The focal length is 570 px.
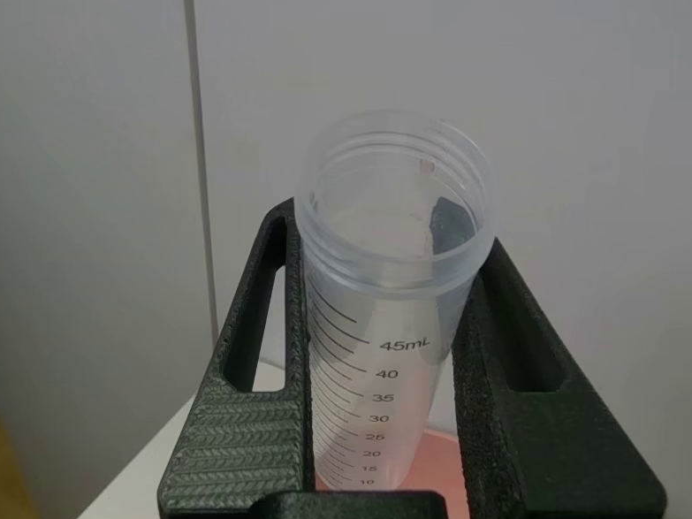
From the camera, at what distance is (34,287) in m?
0.505

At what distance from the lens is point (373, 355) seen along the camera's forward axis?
10.8 cm

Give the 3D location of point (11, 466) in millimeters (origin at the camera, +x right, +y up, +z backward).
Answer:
(-648, -400, -1090)

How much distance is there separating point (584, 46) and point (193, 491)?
21.8 cm

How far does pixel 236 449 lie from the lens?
0.236 feet

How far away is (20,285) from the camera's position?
0.514 meters

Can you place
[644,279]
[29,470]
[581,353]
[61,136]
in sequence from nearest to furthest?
[644,279], [581,353], [61,136], [29,470]

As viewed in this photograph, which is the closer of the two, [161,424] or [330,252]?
[330,252]

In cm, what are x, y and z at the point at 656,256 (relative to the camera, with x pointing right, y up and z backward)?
(13.5, 0.1, -25.3)

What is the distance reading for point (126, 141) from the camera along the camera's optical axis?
350 millimetres

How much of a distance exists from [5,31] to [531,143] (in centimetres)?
32.5

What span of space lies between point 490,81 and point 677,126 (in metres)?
0.074

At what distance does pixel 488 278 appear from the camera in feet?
0.341

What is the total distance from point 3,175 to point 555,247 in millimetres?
405

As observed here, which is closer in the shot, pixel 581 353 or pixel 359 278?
pixel 359 278

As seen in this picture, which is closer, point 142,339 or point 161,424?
point 142,339

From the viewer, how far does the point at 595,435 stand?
73 mm

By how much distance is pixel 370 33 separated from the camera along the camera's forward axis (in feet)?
0.823

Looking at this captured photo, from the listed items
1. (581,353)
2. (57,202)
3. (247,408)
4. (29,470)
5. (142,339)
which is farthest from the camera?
(29,470)

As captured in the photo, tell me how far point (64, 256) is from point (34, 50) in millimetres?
172

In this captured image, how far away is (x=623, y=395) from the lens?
0.985 feet

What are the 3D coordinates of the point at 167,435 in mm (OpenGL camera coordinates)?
(-112, -110, -358)

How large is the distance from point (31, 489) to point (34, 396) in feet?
0.948
